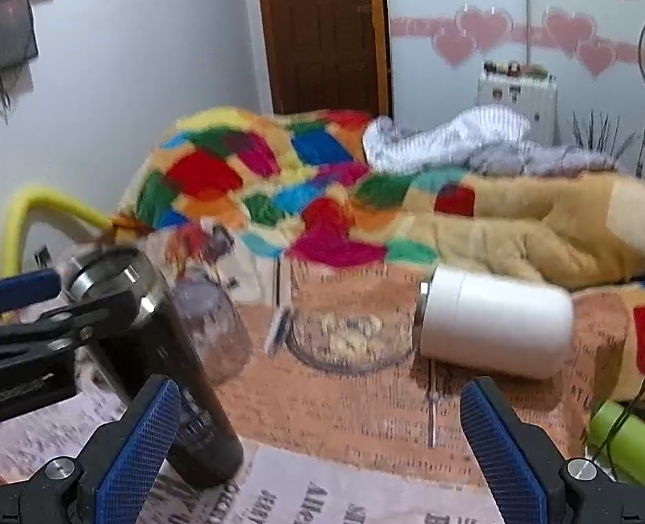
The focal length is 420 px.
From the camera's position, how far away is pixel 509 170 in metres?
0.77

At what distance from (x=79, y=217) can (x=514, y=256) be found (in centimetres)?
148.0

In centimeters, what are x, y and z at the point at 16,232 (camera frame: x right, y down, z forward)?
(-102.1, -10.7, 114.4)

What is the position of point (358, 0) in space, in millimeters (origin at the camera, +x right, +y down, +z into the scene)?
(238, -1687, 2347)

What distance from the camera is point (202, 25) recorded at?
212.1 centimetres

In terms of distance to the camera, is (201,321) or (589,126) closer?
(201,321)

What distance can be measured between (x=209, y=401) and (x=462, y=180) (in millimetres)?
692

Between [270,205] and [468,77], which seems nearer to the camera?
[270,205]

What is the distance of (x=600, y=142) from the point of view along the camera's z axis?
1.78 metres

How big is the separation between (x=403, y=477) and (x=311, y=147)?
91.8 centimetres

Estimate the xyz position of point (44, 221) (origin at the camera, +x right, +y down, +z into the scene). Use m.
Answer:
(-1.030, -0.156, 1.325)

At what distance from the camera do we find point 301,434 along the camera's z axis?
34.3 centimetres

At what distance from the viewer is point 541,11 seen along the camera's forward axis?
1586 millimetres

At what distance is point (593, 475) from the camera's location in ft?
0.23

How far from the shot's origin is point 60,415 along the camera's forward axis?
0.37 m

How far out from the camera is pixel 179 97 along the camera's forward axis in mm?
2058

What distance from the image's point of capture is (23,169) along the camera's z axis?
3.930 ft

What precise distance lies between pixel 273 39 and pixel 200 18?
2.293 ft

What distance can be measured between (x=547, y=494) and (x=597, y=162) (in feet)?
2.83

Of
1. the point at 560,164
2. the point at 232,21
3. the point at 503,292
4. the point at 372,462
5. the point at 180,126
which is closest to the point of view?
the point at 372,462

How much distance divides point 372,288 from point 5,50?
1.35 metres

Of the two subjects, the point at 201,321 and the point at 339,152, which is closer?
the point at 201,321

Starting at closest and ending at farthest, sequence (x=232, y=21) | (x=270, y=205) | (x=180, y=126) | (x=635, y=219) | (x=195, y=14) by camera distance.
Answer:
(x=635, y=219) < (x=270, y=205) < (x=180, y=126) < (x=195, y=14) < (x=232, y=21)
